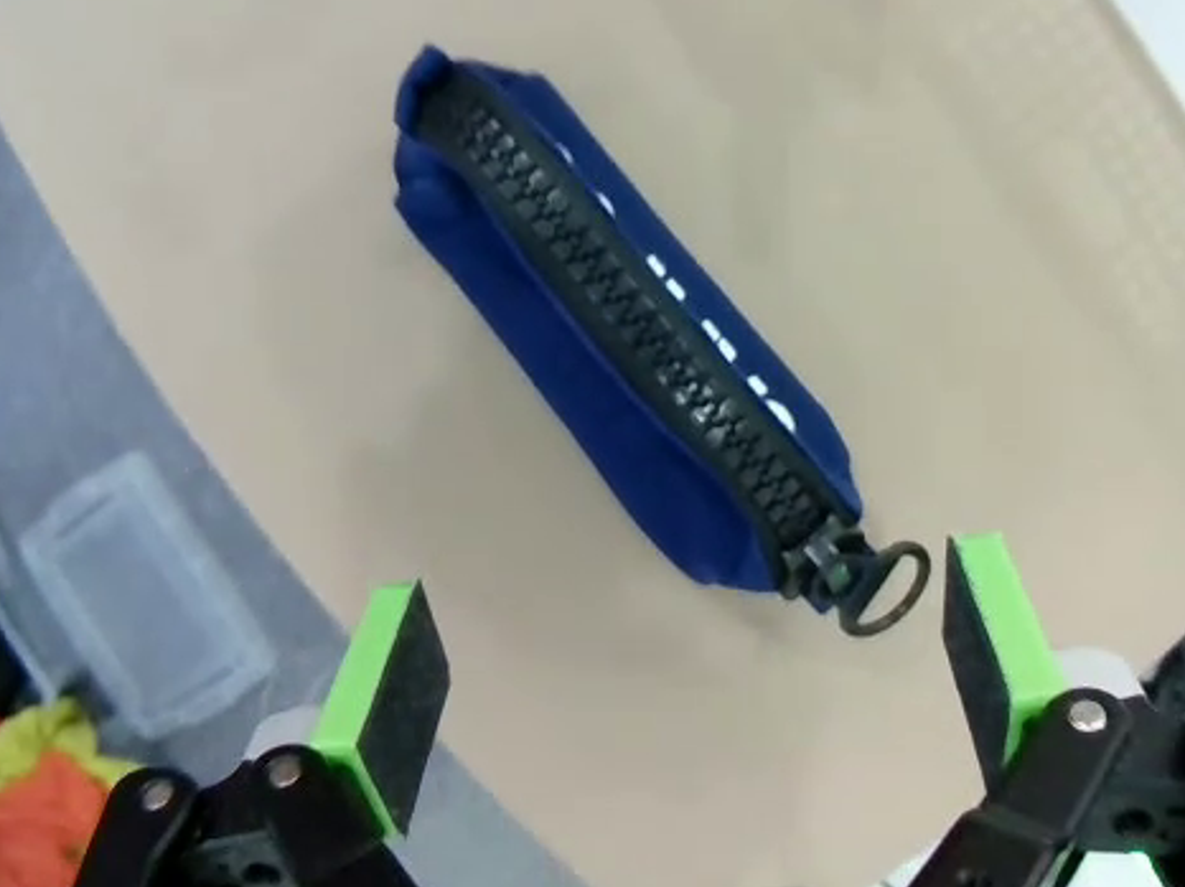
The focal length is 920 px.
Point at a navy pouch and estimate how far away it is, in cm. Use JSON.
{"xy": [698, 425], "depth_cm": 26.6}
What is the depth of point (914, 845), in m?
0.37
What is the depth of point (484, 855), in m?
1.25
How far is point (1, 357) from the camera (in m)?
1.24
